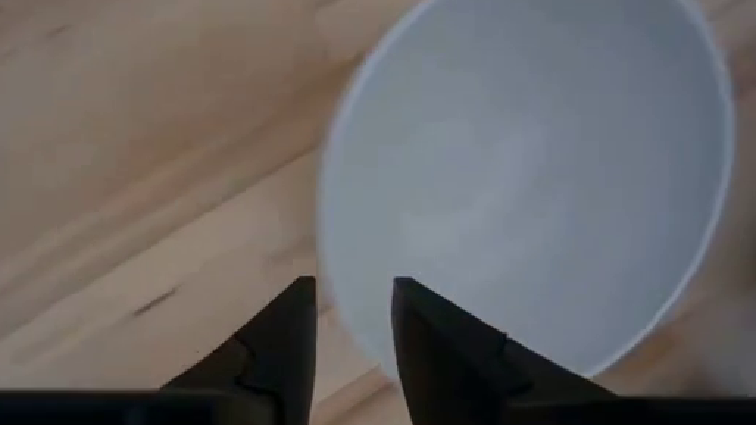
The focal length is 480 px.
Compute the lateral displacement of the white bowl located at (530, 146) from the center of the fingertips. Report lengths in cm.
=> 8.1 cm right
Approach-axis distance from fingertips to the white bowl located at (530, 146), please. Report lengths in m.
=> 0.108 m
